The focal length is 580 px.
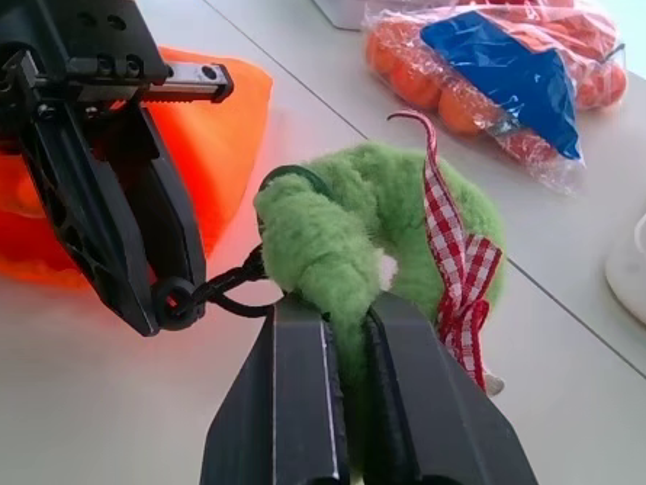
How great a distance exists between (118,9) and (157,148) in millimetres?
44

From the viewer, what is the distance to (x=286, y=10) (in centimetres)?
49.7

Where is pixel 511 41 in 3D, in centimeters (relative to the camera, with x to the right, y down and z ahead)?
(12.2, -13.0, 39.0)

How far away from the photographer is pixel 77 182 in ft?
0.52

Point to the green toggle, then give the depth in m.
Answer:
(330, 233), 0.096 m

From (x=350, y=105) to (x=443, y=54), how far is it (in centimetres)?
6.9

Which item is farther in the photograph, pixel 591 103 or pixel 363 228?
pixel 591 103

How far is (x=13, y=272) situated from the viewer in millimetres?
202

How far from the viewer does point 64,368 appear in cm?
18.8

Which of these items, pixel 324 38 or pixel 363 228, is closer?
pixel 363 228

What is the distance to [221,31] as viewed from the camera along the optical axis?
0.44 meters

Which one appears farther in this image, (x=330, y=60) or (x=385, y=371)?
(x=330, y=60)

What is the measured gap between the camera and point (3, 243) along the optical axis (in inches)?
7.96

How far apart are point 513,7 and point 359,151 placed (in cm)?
37.6

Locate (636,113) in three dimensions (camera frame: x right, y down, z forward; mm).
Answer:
(281, -115, 544)

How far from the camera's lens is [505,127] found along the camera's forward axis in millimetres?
388

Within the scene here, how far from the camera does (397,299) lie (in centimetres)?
8.8

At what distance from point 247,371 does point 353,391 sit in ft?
0.05
